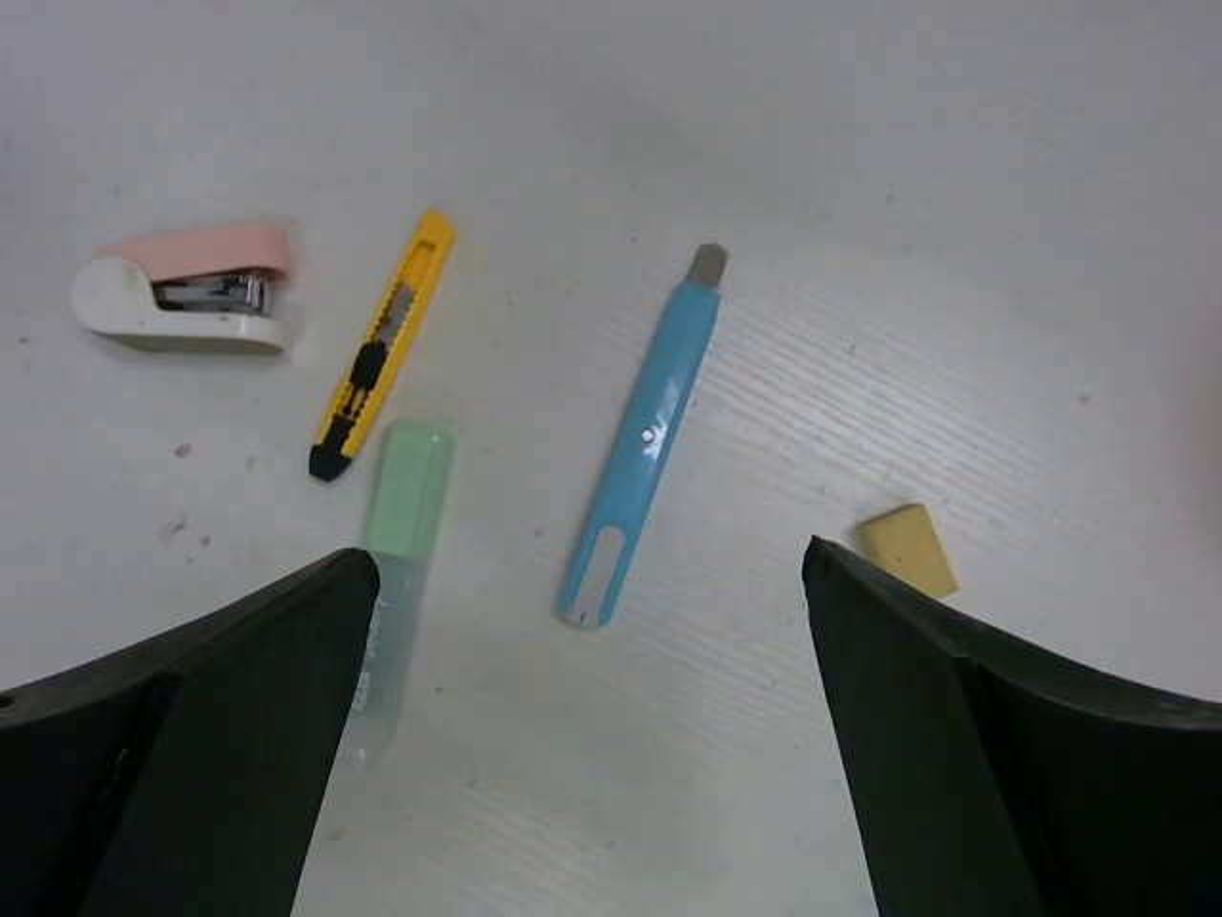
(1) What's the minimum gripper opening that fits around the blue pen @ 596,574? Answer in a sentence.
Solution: Edge to edge, the blue pen @ 596,574 spans 1.9 centimeters.
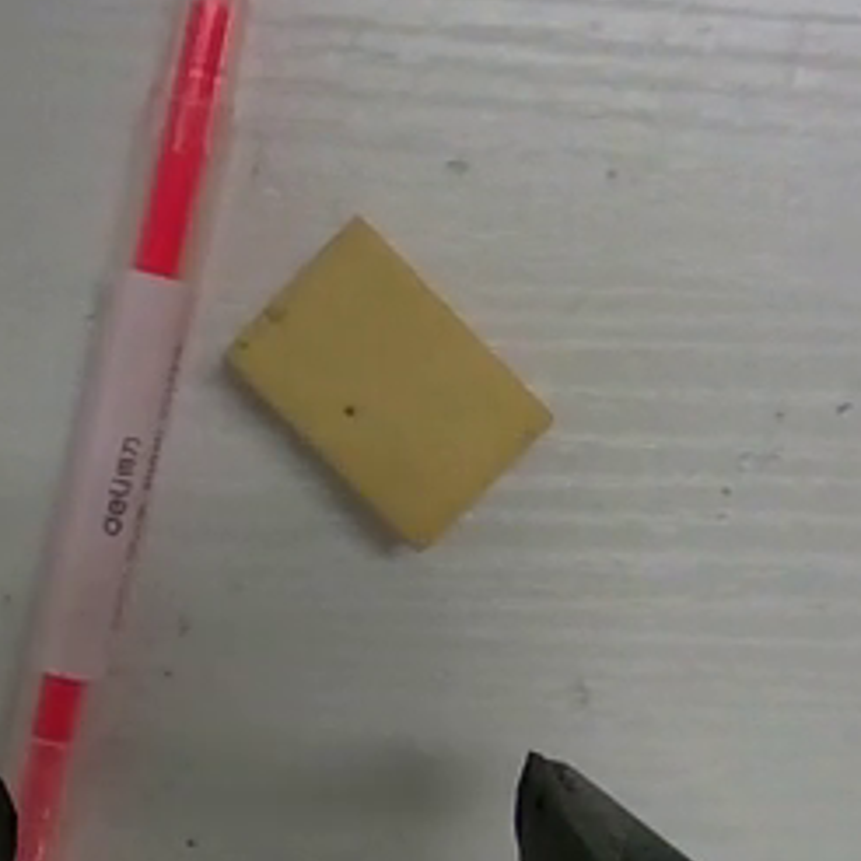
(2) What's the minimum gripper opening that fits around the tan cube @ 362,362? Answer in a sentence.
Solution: Edge to edge, the tan cube @ 362,362 spans 2.2 centimeters.
